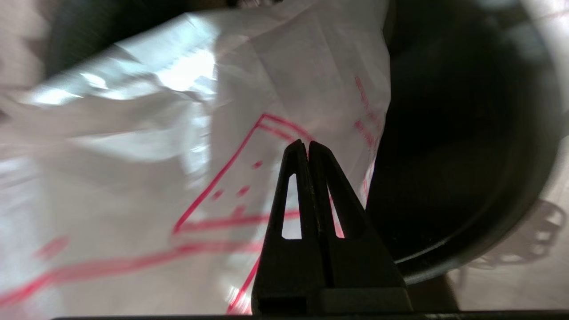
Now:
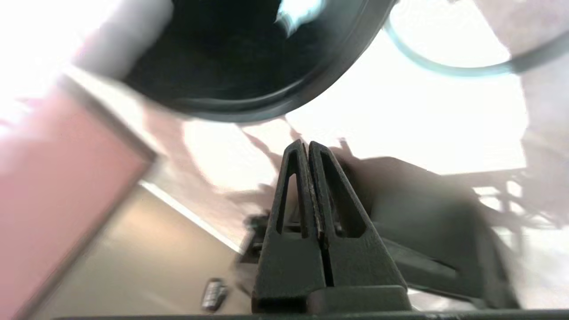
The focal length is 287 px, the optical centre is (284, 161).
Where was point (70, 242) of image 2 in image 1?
out of view
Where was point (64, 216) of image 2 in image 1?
out of view
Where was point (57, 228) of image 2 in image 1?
out of view
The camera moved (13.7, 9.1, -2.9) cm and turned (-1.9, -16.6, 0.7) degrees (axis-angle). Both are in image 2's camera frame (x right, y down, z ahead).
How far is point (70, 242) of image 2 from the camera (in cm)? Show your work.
In image 1: out of view, so can't triangulate
Depth by eye ≈ 64.5 cm
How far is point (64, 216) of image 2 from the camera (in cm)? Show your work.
In image 1: out of view, so can't triangulate
Depth by eye ≈ 63.8 cm
